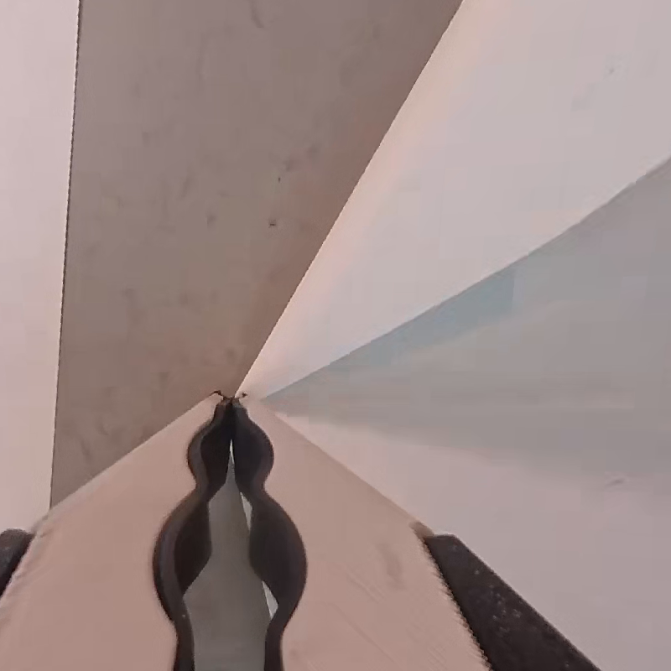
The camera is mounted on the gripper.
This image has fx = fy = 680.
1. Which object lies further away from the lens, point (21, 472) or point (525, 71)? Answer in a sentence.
Comparing point (525, 71) and point (21, 472), the more distant object is point (525, 71).
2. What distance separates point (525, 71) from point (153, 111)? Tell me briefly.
Straight-line distance, point (525, 71) to point (153, 111): 8.4 centimetres.
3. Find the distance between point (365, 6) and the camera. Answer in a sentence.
The z-distance from the camera to point (365, 6) is 17.3 centimetres.
